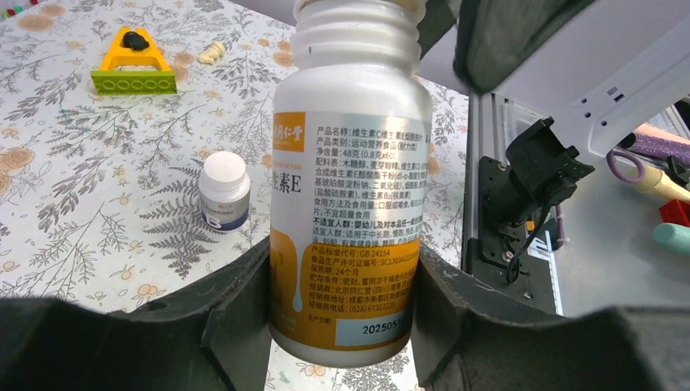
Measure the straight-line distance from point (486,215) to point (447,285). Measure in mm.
Estimated: 442 millimetres.
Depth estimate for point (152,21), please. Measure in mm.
About 570 millimetres.
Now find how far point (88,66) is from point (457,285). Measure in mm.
They're about 585 millimetres apart.
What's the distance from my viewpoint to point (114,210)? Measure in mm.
Approximately 371 millimetres.
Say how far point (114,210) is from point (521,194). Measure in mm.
486 millimetres or so.
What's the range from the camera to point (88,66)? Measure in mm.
479 millimetres.
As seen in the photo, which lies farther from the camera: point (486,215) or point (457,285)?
Point (486,215) is farther.
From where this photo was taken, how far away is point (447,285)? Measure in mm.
90 millimetres.
